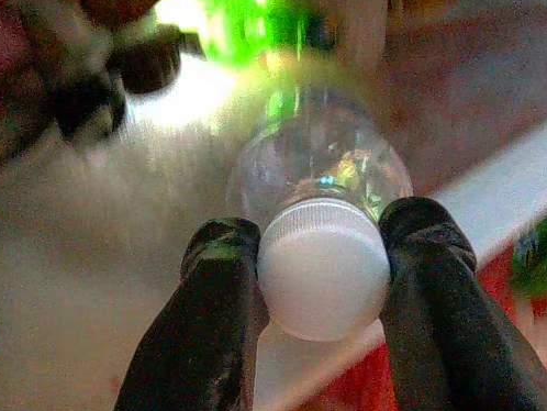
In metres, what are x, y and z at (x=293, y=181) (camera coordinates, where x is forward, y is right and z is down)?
(0.125, 0.006, -0.007)

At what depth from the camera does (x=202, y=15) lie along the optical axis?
319 millimetres

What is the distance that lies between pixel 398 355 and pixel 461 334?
0.073ft

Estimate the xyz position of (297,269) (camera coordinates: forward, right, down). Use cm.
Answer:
(8.8, 0.5, 1.3)

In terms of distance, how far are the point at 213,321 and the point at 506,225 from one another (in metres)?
0.14

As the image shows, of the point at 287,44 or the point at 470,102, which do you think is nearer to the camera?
the point at 470,102

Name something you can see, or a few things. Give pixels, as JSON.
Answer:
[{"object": "clear bottle", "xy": [320, 177]}]

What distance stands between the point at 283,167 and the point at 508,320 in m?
0.08

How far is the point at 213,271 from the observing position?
76mm

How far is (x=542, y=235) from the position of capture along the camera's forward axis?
0.28 m

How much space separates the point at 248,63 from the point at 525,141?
198 millimetres

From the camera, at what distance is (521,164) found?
0.19 metres

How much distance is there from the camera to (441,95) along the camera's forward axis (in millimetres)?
256

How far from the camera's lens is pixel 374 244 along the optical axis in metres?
0.09

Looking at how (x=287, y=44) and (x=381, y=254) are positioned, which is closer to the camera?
(x=381, y=254)

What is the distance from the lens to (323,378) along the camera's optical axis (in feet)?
0.37

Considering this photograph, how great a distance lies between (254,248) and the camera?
0.09 metres

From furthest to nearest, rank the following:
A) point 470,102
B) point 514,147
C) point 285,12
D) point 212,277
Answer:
point 285,12, point 470,102, point 514,147, point 212,277
